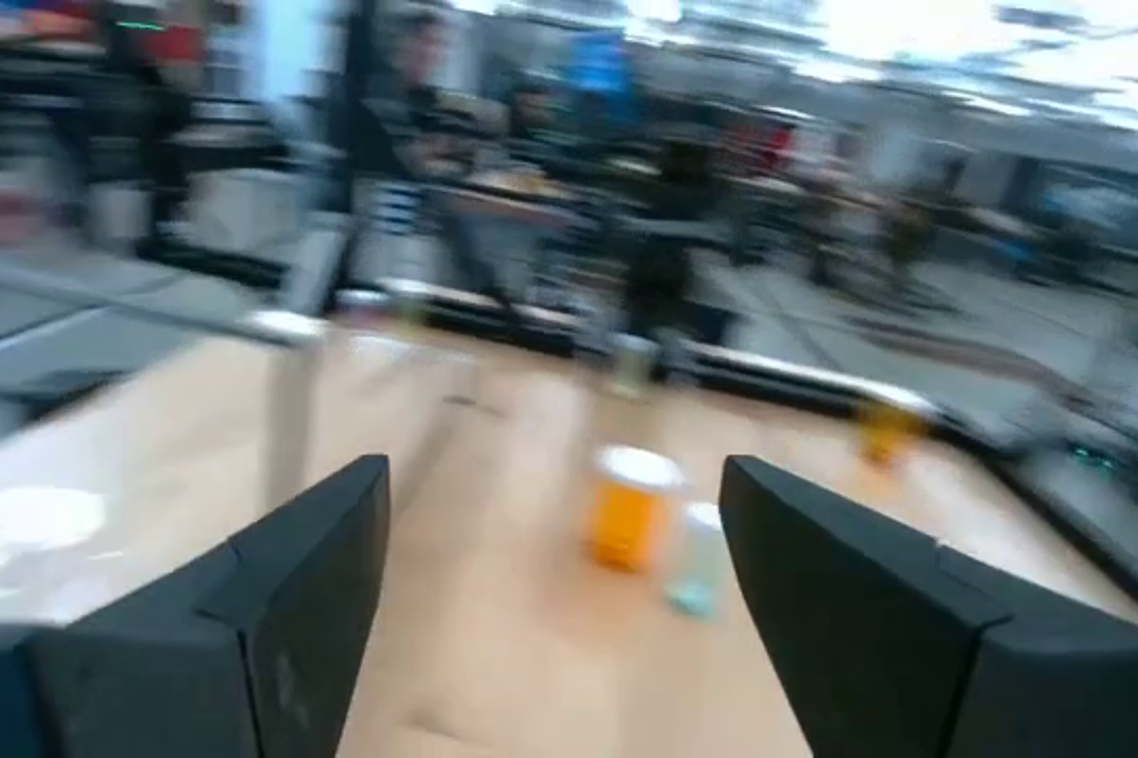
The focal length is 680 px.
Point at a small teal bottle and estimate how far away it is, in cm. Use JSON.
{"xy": [696, 582], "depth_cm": 39.5}
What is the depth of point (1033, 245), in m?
4.203
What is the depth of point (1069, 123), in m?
3.946
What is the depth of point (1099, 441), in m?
3.473
